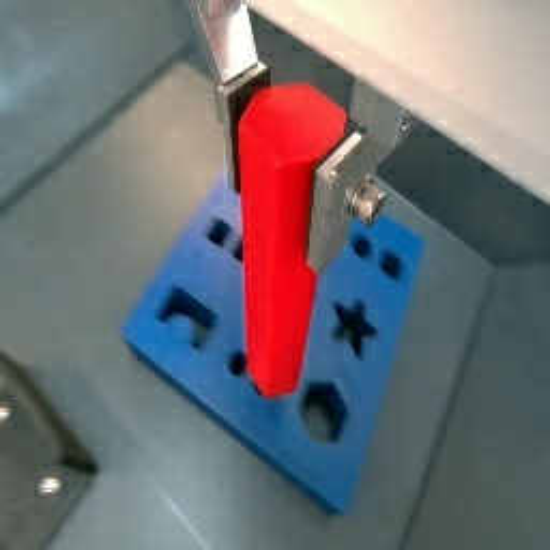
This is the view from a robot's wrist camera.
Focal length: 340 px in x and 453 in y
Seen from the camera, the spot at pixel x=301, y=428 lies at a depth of 11.2 inches.
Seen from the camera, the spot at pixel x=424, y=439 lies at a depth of 13.2 inches.
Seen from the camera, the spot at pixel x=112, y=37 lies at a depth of 18.5 inches.
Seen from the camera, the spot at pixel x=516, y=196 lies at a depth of 14.5 inches.
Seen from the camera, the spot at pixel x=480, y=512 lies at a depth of 10.8 inches.
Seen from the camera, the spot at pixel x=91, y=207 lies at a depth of 16.3 inches.
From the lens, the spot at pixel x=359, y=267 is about 13.7 inches away.
